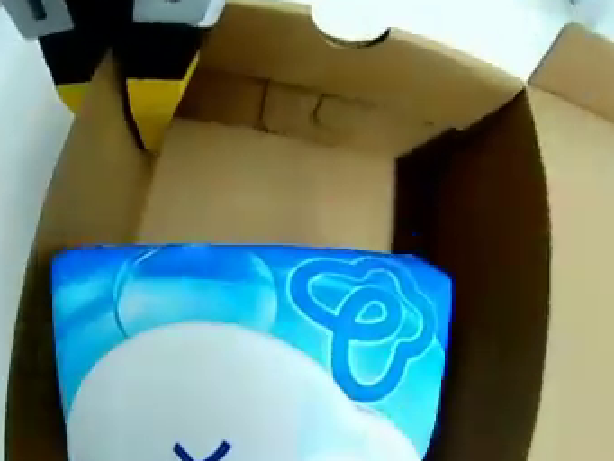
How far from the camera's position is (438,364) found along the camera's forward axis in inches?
3.15

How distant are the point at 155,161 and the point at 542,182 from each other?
0.172 metres

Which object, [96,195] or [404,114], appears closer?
[96,195]

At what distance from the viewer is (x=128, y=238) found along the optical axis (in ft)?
0.507

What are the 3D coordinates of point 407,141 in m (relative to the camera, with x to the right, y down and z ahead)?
(0.052, -0.047, 0.188)

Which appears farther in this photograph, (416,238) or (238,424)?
(416,238)

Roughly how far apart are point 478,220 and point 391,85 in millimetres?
66

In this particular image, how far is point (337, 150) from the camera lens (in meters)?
0.205

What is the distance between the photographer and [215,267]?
0.078 m

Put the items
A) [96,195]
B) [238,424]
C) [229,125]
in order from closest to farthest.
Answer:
[238,424], [96,195], [229,125]

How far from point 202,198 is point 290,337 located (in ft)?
0.408

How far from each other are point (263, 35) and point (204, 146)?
0.078m

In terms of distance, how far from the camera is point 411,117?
0.549ft

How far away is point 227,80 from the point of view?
158 mm

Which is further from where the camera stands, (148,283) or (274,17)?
(274,17)

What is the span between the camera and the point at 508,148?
0.139m

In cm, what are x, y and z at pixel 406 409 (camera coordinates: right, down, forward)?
(2.3, 3.7, 7.4)

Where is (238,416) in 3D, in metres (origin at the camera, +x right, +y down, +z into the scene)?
(-0.011, 0.032, 0.060)

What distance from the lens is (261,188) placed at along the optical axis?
0.190m

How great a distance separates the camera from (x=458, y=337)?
149 mm

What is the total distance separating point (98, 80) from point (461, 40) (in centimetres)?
12.8

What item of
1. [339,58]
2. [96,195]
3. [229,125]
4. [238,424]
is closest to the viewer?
[238,424]

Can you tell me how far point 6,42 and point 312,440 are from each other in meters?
0.314
